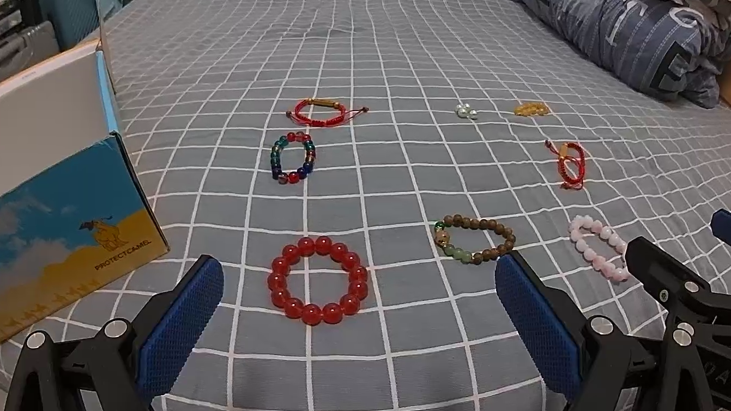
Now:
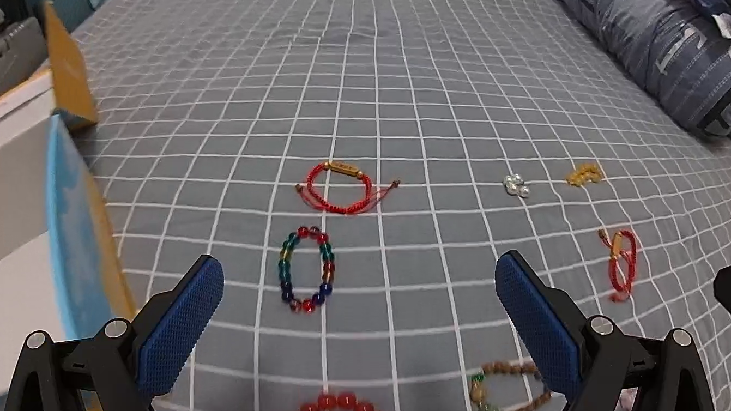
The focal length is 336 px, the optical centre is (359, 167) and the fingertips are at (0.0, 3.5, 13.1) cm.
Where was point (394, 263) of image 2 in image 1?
[364, 152]
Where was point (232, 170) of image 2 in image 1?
[235, 107]
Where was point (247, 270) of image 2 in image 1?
[245, 160]
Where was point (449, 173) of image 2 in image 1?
[410, 105]
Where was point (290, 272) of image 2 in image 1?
[280, 158]
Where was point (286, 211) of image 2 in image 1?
[278, 127]
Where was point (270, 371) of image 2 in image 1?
[259, 226]
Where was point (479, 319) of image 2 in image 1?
[438, 188]
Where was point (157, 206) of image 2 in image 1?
[172, 131]
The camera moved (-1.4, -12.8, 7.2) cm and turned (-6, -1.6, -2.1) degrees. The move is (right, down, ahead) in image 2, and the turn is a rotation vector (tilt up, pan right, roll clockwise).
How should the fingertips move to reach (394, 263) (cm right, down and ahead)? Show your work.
Match in image 1: (364, 152)
Lens distortion: small
Corrected for the turn = (364, 152) rotated by (6, 1.6, 2.1) degrees = (375, 117)
Shift in y = 117 - 263 = -146 px
Pixels from centre = 117 - 167 = -50 px
Depth = (focal length · move down - pixels from centre · move ahead) / shift = (336 · (-12.8) - (-50) · 7.2) / (-146) = (-4300.8 - (-360)) / (-146) = -3940.8 / (-146) = 27.0 cm
Right of the camera ≈ 3.0 cm
Down from the camera ≈ 8.0 cm
Offset = (right, down, depth) - fingertips = (3.0, 8.0, 27.0) - (0.0, 3.5, 13.1) = (3.0, 4.5, 13.9) cm
Between the fingers? no
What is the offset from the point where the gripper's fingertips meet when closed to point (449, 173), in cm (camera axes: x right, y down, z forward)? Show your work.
Match in image 1: (410, 105)
Lens distortion: small
Corrected for the turn = (410, 105) rotated by (6, 1.6, 2.1) degrees = (424, 70)
Shift in y = 70 - 173 = -103 px
Pixels from centre = 70 - 167 = -97 px
Depth = (focal length · move down - pixels from centre · move ahead) / shift = (336 · (-12.8) - (-97) · 7.2) / (-103) = (-4300.8 - (-698.4)) / (-103) = -3602.4 / (-103) = 35.0 cm
Right of the camera ≈ 9.7 cm
Down from the camera ≈ 0.7 cm
Offset = (right, down, depth) - fingertips = (9.7, 0.7, 35.0) - (0.0, 3.5, 13.1) = (9.7, -2.8, 21.9) cm
Between the fingers? no
